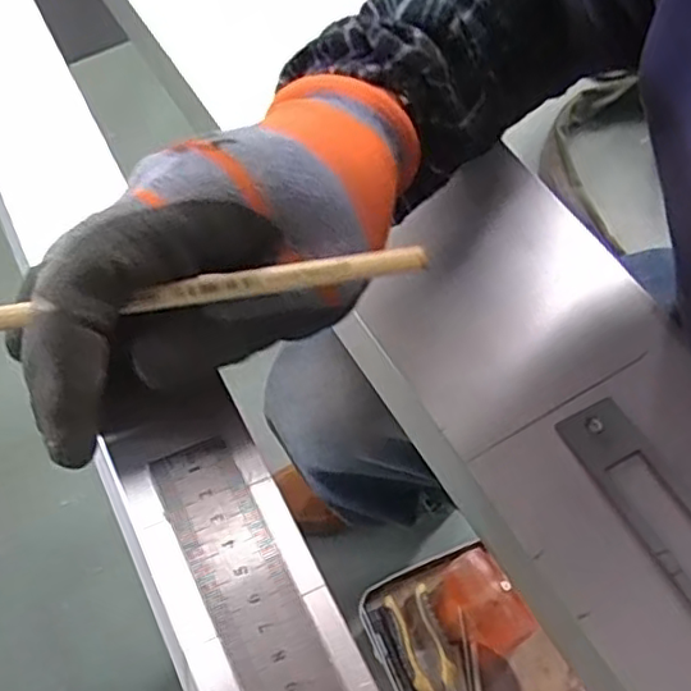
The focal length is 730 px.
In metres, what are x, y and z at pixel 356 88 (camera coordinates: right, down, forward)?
(0.004, -0.099, 0.290)

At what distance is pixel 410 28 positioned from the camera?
29.8 cm

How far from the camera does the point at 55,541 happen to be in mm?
918

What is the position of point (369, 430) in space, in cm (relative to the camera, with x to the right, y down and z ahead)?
(1.5, 5.7, 48.2)

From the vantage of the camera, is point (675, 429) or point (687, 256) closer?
point (687, 256)

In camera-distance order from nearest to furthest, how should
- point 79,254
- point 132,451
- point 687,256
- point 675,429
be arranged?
point 79,254 < point 132,451 < point 687,256 < point 675,429

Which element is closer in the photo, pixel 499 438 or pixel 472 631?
pixel 499 438

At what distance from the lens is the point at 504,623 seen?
751mm

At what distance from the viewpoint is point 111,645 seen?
33.52 inches

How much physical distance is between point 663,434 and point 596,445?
0.115ft

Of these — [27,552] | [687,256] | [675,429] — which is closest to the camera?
[687,256]

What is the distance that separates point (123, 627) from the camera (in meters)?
0.863

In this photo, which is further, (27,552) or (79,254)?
(27,552)

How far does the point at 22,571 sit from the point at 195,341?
0.798m

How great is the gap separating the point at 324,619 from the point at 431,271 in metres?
0.261

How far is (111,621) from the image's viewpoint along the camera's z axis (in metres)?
0.867

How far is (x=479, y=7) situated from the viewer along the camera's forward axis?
13.97 inches

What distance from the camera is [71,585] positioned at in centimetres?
88.8

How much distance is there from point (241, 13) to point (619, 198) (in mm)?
672

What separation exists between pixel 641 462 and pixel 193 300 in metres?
0.249

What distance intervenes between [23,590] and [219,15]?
72.2cm

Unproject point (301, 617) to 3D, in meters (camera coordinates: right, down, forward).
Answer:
(-0.017, 0.105, 0.278)

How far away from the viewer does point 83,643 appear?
85.4 centimetres
